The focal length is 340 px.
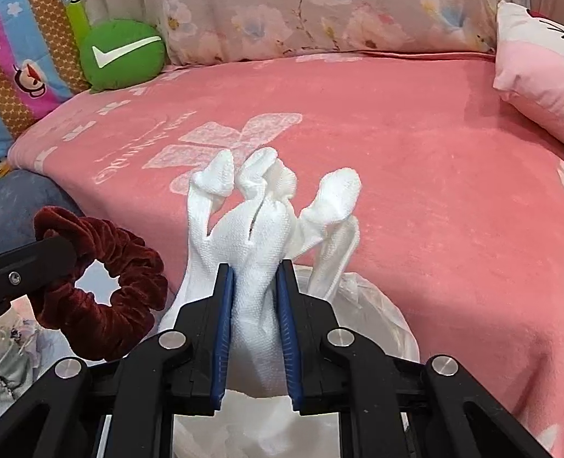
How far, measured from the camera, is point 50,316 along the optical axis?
0.122 meters

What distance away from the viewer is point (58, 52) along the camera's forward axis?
95.0cm

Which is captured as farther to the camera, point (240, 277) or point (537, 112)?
point (537, 112)

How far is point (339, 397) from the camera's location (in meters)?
0.071

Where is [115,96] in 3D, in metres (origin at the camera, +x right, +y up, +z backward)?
(-0.575, 0.453, -1.012)

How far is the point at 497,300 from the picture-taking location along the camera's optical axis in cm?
27.7

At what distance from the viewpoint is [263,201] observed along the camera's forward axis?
0.120 metres

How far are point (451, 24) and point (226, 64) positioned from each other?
0.700 metres

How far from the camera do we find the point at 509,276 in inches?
11.26

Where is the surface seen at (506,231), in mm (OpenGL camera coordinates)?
(253, -10, -324)

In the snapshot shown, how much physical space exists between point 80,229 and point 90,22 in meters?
1.396

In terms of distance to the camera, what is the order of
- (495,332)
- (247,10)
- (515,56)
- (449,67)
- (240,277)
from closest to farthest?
1. (240,277)
2. (495,332)
3. (515,56)
4. (449,67)
5. (247,10)

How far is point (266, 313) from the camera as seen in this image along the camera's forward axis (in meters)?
0.109

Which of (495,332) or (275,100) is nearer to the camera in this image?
(495,332)

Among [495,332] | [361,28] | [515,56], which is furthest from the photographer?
[361,28]

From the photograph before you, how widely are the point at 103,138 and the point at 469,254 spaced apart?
2.659 ft

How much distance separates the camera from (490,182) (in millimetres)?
380

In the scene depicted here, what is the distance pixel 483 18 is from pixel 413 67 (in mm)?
232

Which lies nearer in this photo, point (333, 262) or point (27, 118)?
point (333, 262)

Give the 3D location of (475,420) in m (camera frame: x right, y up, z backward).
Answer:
(0.043, -0.043, -0.057)

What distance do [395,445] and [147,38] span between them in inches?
55.02

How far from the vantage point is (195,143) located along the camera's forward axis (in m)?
0.607

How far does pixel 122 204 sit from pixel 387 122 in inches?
18.53
